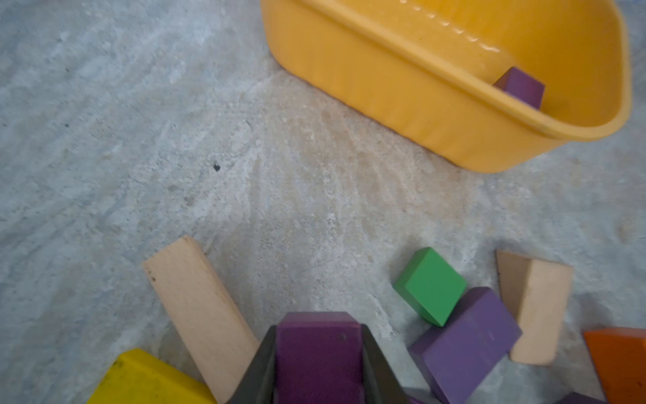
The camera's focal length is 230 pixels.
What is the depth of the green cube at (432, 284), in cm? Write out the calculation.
Real size ≈ 3.2 cm
Edge pixels: (415, 310), (447, 263)
Size in the image = √((447 - 415)² + (310 - 263)²) = 57 px
Distance = focal length · real size / size in the image = 230 · 3.2 / 57 = 12.9 cm
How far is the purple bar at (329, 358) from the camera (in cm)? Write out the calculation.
Real size ≈ 2.7 cm
Edge pixels: (276, 358), (361, 358)
Size in the image = 361 - 276 = 85 px
Distance = focal length · real size / size in the image = 230 · 2.7 / 85 = 7.3 cm
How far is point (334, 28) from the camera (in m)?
0.126
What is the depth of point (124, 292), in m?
0.121
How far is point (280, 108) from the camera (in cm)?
17.1
